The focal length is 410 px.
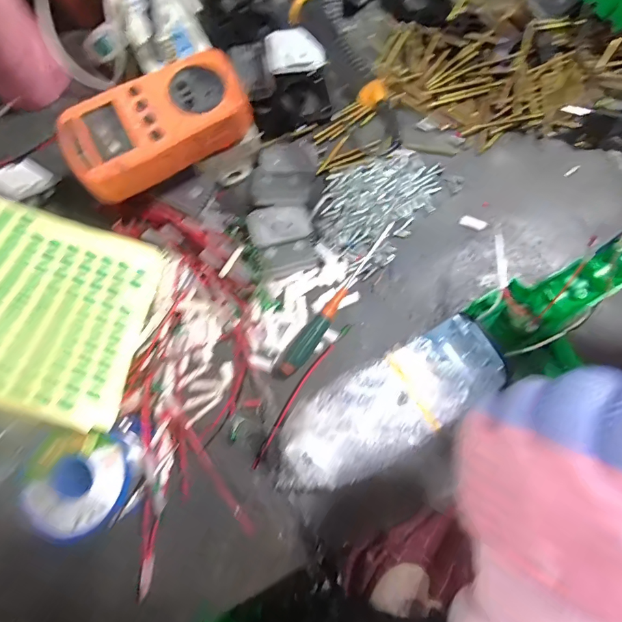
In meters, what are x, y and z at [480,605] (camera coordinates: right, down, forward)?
(0.076, 0.133, 0.185)

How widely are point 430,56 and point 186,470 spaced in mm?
412

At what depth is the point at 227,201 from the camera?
34.1 centimetres

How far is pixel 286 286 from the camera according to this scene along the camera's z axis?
329mm

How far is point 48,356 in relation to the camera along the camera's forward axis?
0.834ft

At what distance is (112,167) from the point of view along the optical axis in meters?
0.28

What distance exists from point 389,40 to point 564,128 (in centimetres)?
17.6

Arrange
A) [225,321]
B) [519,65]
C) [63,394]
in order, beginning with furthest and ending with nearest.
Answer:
[519,65] > [225,321] > [63,394]

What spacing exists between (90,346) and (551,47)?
0.46 meters

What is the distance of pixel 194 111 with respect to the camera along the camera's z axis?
29.5cm

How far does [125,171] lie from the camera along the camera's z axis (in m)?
0.29

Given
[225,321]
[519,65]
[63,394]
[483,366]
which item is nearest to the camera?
[63,394]

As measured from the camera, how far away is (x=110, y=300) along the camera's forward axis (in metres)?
0.30

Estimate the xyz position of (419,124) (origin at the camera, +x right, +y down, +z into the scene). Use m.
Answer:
(0.096, -0.164, 0.363)

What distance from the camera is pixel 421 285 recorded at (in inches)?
13.08

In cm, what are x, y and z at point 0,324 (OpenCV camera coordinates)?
(-18.8, 0.8, 24.9)

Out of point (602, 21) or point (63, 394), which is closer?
point (63, 394)

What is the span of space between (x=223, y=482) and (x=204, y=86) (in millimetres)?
287

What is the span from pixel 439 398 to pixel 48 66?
420 millimetres

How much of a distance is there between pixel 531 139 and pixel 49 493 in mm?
449

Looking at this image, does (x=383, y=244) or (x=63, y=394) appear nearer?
(x=63, y=394)

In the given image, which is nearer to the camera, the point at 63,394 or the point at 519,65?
the point at 63,394

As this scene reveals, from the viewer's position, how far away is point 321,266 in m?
0.33
